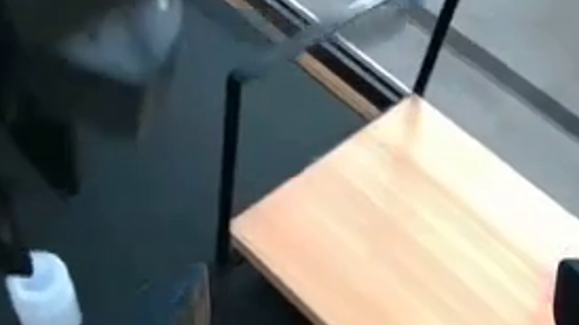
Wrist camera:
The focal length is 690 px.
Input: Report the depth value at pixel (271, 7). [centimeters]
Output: Roughly 64.2 centimeters from the viewpoint.
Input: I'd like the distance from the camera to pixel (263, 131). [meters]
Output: Somewhere near 0.561 meters.
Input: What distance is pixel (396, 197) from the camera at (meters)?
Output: It's roughly 0.475 meters from the lens.
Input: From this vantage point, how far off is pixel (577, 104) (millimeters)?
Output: The camera is 1894 millimeters from pixel (577, 104).
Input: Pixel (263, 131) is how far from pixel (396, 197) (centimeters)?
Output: My estimate is 13.7 centimeters.
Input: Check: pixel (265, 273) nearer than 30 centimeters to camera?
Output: No
